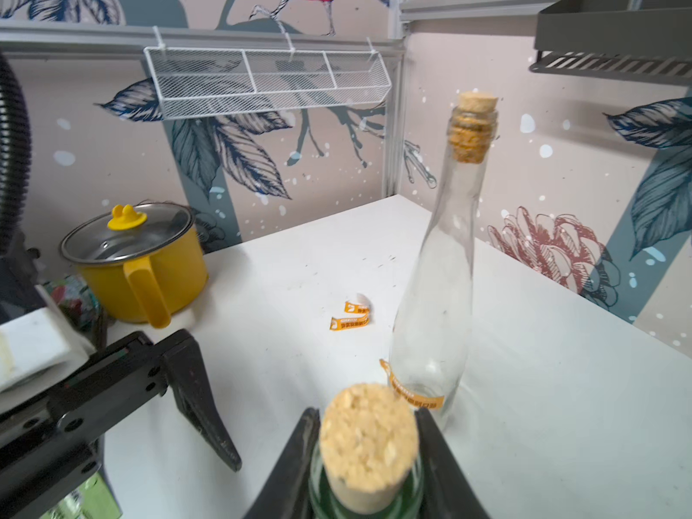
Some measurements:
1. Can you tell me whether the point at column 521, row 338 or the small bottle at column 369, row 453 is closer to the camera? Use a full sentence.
For the point at column 521, row 338 versus the small bottle at column 369, row 453, closer to the camera is the small bottle at column 369, row 453.
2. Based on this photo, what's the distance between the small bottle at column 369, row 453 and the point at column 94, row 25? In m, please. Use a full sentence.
The distance from the small bottle at column 369, row 453 to the point at column 94, row 25 is 0.620 m.
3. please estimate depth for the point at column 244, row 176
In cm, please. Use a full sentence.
Seen from the camera, the point at column 244, row 176 lies at a depth of 67.7 cm.
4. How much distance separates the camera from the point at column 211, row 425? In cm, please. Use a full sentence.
In camera coordinates, the point at column 211, row 425 has a depth of 18.6 cm.
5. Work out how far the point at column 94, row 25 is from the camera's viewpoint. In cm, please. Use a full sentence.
The depth of the point at column 94, row 25 is 43.2 cm.
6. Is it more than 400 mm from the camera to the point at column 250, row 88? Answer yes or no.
yes
